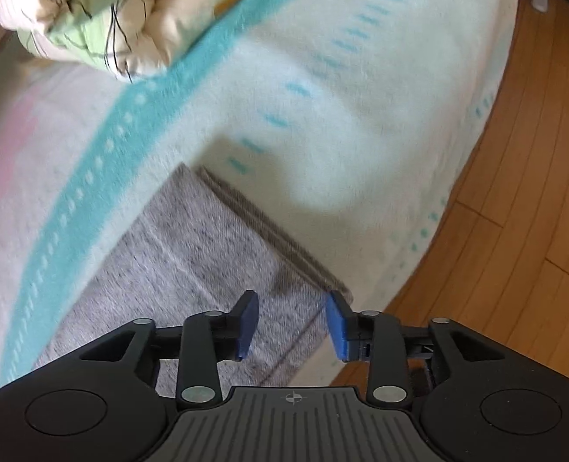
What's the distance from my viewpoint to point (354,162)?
19.2 cm
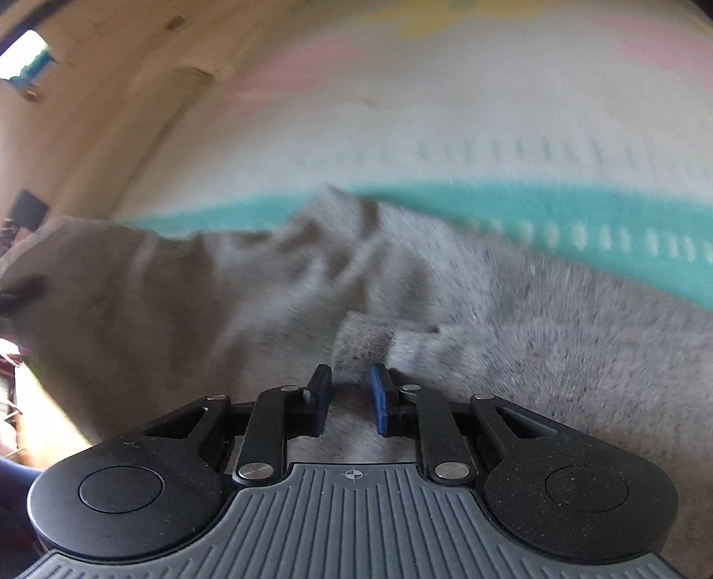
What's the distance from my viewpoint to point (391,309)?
15.2 cm
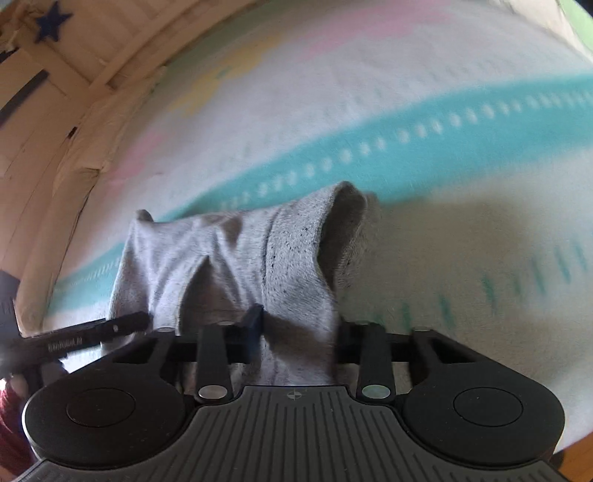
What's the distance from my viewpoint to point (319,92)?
32.2 cm
